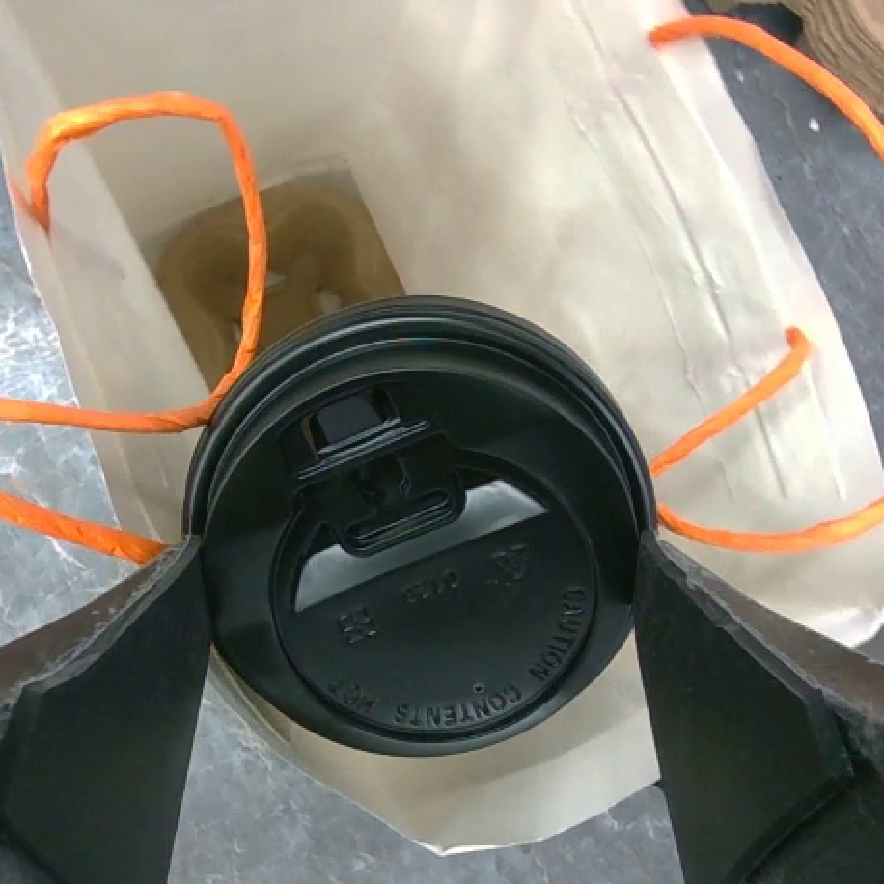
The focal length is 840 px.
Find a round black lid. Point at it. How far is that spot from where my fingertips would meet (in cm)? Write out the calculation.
Where the fingertips would meet: pixel (425, 558), depth ≈ 15.0 cm
Round black lid: pixel (417, 514), depth ≈ 14.2 cm
Ahead = object depth - fingertip depth = 14.2 - 15.0 = -0.8 cm
Right of the fingertips ≈ -0.1 cm
Down from the fingertips ≈ -0.8 cm
Straight-line distance = √(ahead² + right² + down²) = √((-0.8)² + (-0.1)² + (-0.8)²) = 1.1 cm
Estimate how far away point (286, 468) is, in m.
0.14
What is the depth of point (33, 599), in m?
0.39
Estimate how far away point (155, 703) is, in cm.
11.1
